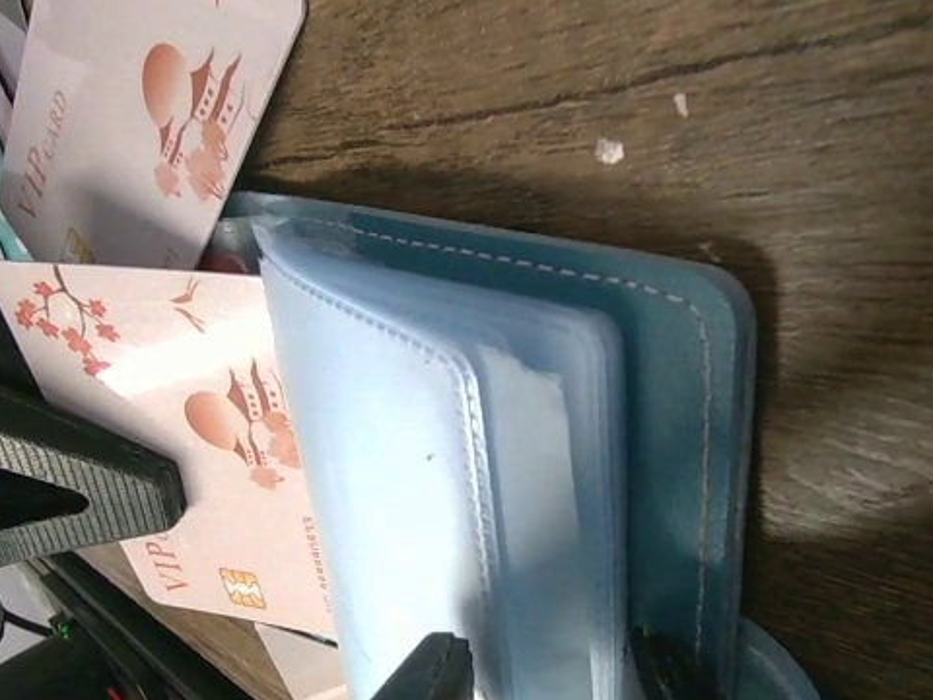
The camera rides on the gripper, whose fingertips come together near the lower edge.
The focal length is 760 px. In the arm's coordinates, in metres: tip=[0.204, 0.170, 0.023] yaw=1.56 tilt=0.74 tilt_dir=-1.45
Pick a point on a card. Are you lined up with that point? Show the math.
Card: at (162, 35)
Spot straight below the gripper: (549, 678)
Gap right in the picture ≈ -0.081 m
Gap up in the picture ≈ 0.069 m
Picture right, in the arm's axes = (cos(yaw), sin(yaw)) = (cos(1.56), sin(1.56)) = (0.011, 1.000)
Picture up, in the arm's axes = (-sin(yaw), cos(yaw)) = (-1.000, 0.011)
Move = gap right * picture right + gap up * picture up = -0.081 * (0.011, 1.000) + 0.069 * (-1.000, 0.011) = (-0.070, -0.080) m
Goal = tip + move = (0.204, 0.170) + (-0.070, -0.080) = (0.134, 0.090) m
Length of the move = sqrt((-0.070)^2 + (-0.080)^2) = 0.106 m
Lined up (within 0.02 m)? 0.106 >= 0.02, so no
